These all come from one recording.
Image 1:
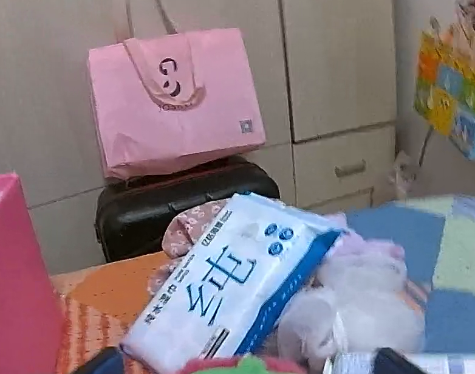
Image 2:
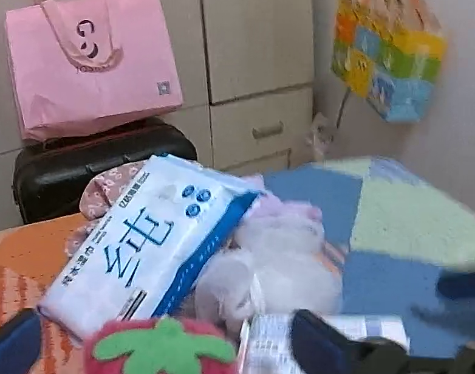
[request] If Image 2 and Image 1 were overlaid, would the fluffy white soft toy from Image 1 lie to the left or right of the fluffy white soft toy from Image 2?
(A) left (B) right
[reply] (B) right
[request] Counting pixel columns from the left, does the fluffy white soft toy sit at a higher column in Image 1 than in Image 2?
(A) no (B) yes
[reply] (B) yes
